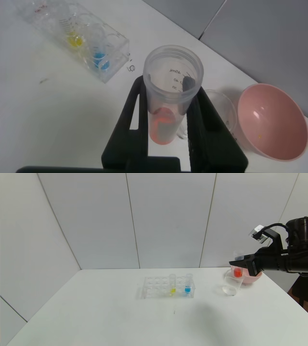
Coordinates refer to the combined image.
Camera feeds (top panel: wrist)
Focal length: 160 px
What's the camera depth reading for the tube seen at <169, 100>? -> 93mm
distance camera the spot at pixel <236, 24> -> 341mm
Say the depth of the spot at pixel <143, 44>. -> 397mm
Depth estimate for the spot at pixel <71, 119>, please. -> 304mm
